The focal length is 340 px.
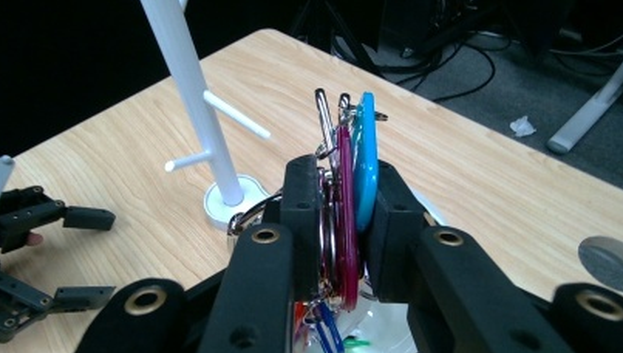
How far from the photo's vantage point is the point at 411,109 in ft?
1.35

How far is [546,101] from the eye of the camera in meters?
1.36

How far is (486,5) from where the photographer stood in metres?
1.61

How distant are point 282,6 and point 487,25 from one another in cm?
106.6

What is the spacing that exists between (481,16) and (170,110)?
5.434 ft

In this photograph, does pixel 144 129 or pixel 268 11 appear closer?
pixel 144 129

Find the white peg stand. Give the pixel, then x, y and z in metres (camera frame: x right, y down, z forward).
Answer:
(192, 96), at (-0.081, -0.055, 0.228)

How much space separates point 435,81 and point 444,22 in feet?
0.94

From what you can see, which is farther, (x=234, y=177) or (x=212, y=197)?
(x=212, y=197)

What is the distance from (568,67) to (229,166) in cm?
176.0

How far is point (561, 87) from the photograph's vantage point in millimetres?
1402

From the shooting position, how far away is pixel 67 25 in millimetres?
711

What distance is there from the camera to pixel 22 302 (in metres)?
0.23

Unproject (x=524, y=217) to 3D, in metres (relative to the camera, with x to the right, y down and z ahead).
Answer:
(0.194, 0.037, 0.305)

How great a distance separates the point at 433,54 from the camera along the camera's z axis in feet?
5.13

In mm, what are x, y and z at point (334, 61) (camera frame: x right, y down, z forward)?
(34, -169, 490)

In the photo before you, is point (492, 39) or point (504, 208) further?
point (492, 39)

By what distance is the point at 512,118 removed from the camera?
1.31 m
